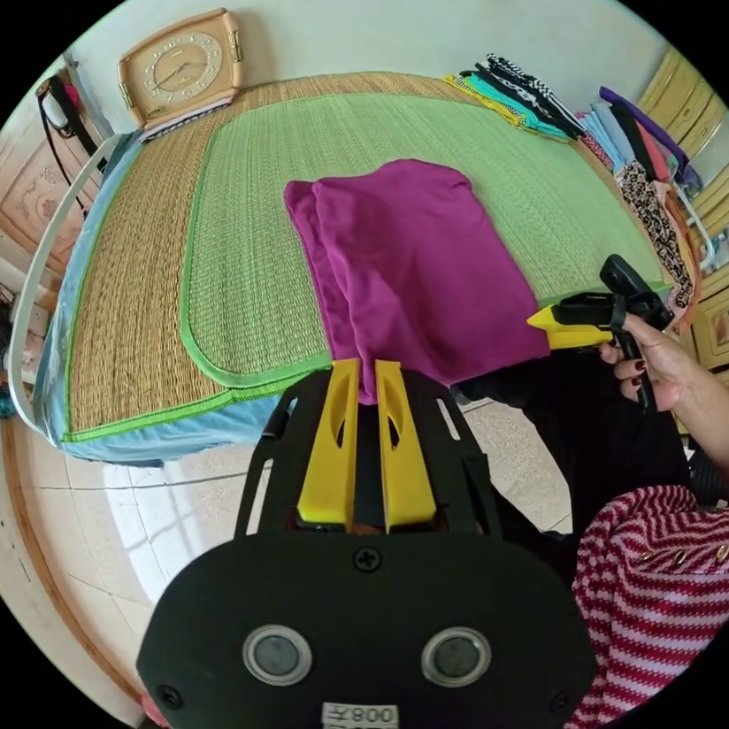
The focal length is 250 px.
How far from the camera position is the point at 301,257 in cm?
38.1

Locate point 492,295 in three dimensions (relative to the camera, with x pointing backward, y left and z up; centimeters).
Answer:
(-35.9, -20.4, 11.3)

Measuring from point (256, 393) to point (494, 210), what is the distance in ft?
1.933

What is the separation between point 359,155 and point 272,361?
1.748 feet

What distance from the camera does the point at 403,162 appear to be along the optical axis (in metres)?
0.422

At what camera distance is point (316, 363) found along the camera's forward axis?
329 millimetres

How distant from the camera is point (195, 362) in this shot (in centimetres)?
32.8

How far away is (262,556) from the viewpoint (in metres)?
0.045

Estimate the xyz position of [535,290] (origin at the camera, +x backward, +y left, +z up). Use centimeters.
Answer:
(-39.2, -32.1, 14.2)

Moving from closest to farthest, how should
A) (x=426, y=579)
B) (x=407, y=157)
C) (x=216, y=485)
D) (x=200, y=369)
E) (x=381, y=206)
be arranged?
(x=426, y=579) < (x=200, y=369) < (x=381, y=206) < (x=407, y=157) < (x=216, y=485)

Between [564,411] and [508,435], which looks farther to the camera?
[508,435]

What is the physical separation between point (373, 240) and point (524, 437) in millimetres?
1145

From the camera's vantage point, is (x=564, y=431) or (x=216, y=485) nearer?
(x=564, y=431)

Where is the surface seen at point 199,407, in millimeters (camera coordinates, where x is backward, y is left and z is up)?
(-311, 239, -60)

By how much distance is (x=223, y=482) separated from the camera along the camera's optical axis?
94.7cm

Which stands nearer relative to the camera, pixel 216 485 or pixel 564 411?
pixel 564 411

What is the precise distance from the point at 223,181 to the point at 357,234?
40.6 cm

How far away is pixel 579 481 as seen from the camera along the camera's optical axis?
31.9cm

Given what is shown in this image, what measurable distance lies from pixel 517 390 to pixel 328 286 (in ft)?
1.855

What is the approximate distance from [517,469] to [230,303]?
128.4cm

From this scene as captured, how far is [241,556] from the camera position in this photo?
4.4 centimetres

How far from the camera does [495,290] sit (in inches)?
14.28

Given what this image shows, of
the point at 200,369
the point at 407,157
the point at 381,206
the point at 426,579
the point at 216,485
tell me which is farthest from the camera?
the point at 216,485
